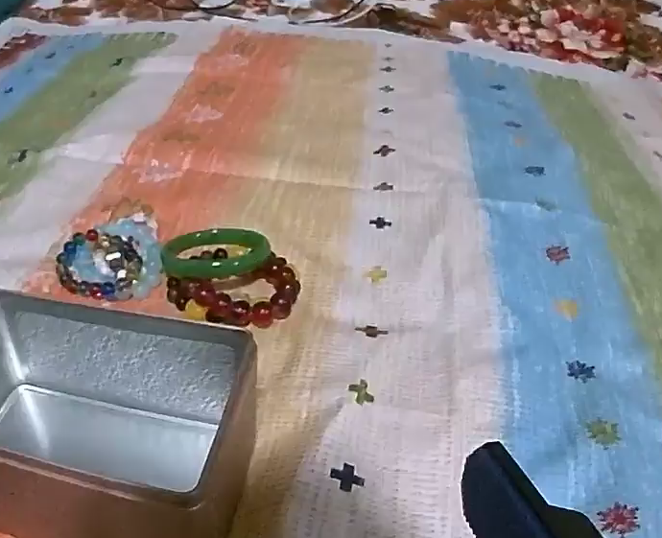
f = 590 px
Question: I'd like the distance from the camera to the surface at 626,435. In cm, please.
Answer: 29.7 centimetres.

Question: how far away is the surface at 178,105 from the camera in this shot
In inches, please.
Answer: 23.5 inches.

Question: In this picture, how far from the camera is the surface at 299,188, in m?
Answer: 0.479 metres.

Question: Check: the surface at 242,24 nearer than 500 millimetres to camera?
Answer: No.

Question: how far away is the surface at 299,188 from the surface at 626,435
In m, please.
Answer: 0.310 metres.

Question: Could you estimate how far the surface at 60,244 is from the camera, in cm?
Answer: 39.7 centimetres.

